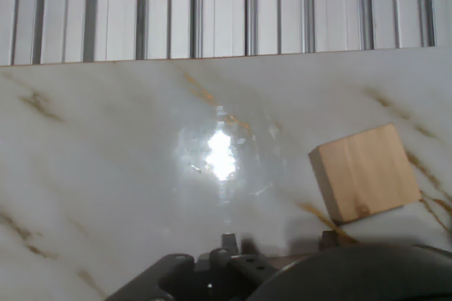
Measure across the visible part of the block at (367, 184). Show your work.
True span ~ 5.0 cm
Opposite edges: (352, 135), (376, 212)
Span in pixels = sqrt((376 - 352)**2 + (212 - 135)**2) = 81 px
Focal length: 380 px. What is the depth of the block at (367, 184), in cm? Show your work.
Distance from the camera = focal length * true span / span in pixels = 380 * 5.0 / 81 = 23.5 cm
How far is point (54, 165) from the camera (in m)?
0.306
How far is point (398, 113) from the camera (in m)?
0.285
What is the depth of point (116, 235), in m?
0.294
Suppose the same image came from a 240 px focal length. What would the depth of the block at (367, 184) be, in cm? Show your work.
Distance from the camera = focal length * true span / span in pixels = 240 * 5.0 / 81 = 14.8 cm
